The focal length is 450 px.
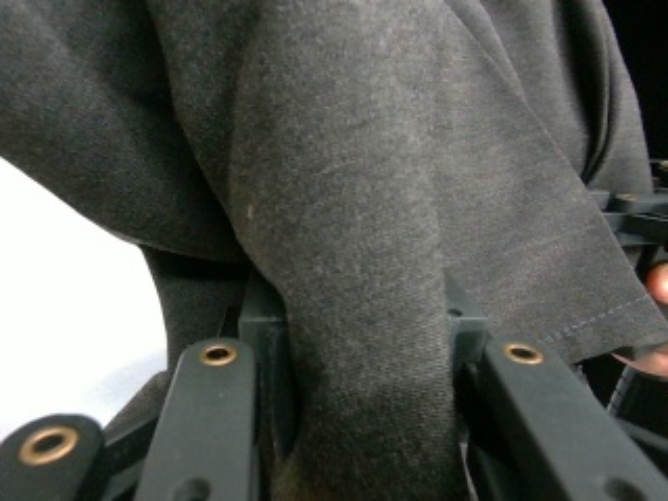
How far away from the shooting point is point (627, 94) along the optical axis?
0.212 metres

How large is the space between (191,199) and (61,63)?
0.034 metres

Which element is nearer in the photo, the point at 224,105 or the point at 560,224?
the point at 224,105

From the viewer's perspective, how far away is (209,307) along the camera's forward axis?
0.113 m

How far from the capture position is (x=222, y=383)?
0.064m

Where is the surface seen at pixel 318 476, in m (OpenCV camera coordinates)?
(-0.003, 0.038, 0.075)

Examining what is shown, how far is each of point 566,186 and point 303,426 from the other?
0.142 metres

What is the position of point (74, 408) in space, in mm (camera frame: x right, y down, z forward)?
(-137, 83, 228)

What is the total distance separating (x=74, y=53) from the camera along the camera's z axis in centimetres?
8.1

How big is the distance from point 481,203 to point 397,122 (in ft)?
0.292

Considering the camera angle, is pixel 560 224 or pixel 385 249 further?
pixel 560 224

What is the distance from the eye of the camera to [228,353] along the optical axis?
0.235ft

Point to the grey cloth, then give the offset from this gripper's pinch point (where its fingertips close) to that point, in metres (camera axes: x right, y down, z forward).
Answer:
[364, 314], offset (0.002, 0.003, -0.043)

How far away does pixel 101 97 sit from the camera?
84mm

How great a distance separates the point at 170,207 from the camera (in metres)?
0.094

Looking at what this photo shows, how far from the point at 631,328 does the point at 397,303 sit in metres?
0.157

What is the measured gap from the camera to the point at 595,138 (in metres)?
0.208

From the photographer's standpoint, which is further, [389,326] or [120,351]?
[120,351]
